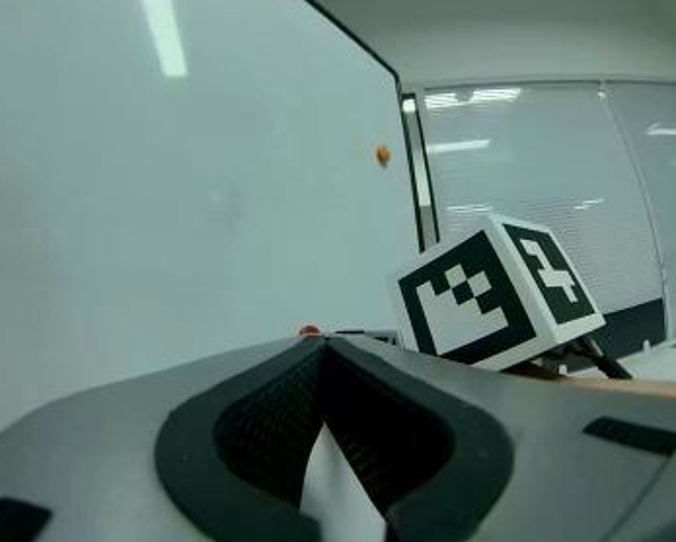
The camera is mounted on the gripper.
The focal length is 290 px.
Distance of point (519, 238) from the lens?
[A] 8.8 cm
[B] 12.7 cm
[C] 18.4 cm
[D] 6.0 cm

[B]

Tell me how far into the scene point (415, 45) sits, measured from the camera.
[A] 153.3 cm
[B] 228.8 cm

[A]

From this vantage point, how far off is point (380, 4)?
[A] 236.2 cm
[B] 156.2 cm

[B]

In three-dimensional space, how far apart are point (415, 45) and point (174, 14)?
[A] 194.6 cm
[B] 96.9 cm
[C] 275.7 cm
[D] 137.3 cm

[A]

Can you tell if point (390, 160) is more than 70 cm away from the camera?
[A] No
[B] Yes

[A]

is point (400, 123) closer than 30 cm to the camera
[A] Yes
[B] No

[B]

